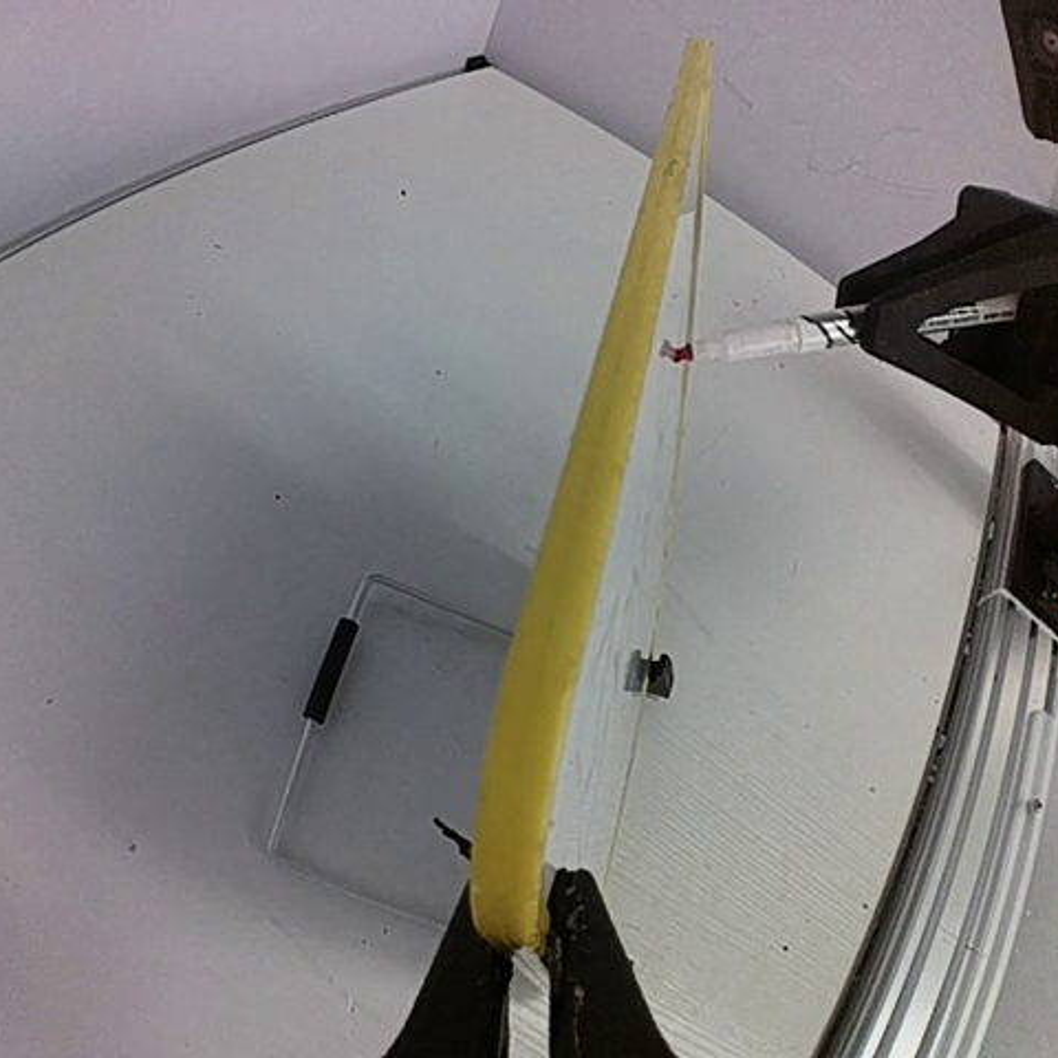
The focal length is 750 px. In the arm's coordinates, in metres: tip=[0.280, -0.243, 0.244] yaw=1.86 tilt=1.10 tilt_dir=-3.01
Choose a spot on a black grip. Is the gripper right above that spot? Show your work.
Black grip: at (331, 671)
Spot straight below the gripper: (370, 951)
Error right in the picture ≈ -0.030 m
Error up in the picture ≈ 0.131 m
Picture right, in the arm's axes = (cos(yaw), sin(yaw)) = (cos(1.86), sin(1.86)) = (-0.285, 0.958)
Picture up, in the arm's axes = (-sin(yaw), cos(yaw)) = (-0.958, -0.285)
Move = error right · picture right + error up · picture up = -0.030 · (-0.285, 0.958) + 0.131 · (-0.958, -0.285) = (-0.117, -0.066) m
Target = tip + move = (0.280, -0.243) + (-0.117, -0.066) = (0.163, -0.309) m
Distance to move = √((-0.117)² + (-0.066)²) = 0.134 m
Lined up (within 0.02 m)? 0.134 ≥ 0.02, so no
